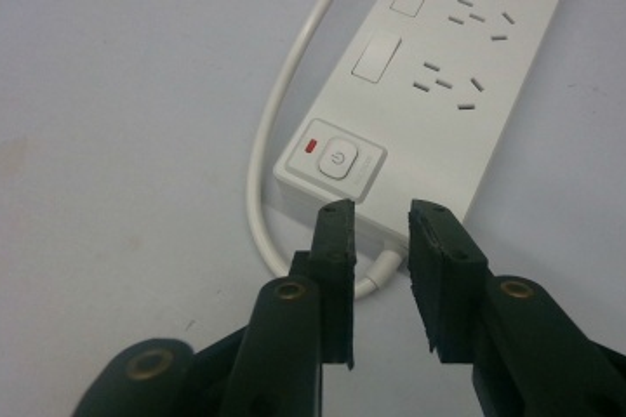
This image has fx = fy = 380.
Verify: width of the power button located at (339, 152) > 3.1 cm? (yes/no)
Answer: No
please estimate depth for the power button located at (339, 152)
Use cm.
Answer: 17 cm
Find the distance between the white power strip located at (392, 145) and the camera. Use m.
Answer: 0.17 m
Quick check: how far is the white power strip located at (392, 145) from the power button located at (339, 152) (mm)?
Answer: 24 mm
